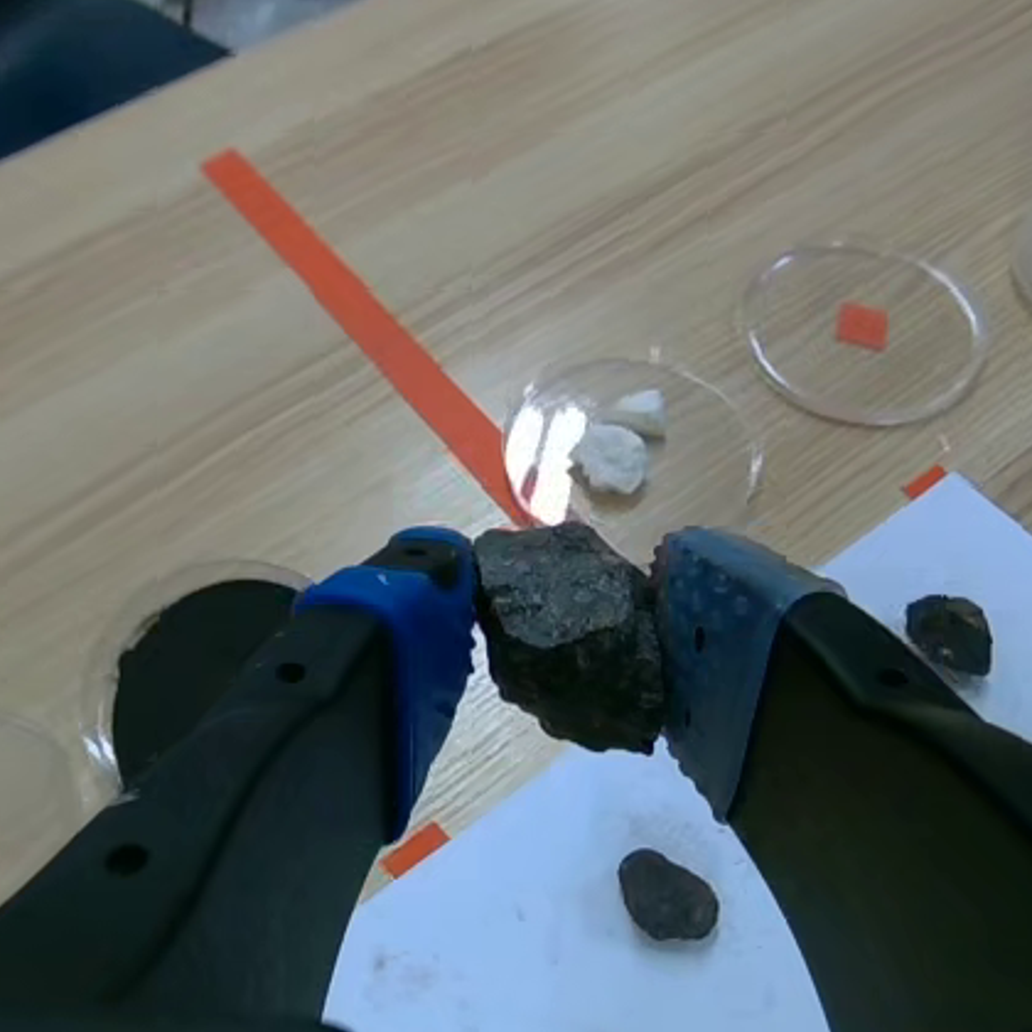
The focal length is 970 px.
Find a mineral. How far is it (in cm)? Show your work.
Position in the image: (563, 610)
Edge pixels: (558, 525), (580, 745)
Size in pixels = √((580 - 558)² + (745 - 525)²) = 221 px
True size ≈ 3.6 cm
Depth = focal length × true size / size in pixels = 970 × 3.6 / 221 = 15.8 cm
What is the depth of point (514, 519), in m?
0.343
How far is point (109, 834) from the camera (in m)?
0.079
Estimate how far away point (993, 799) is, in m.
0.082
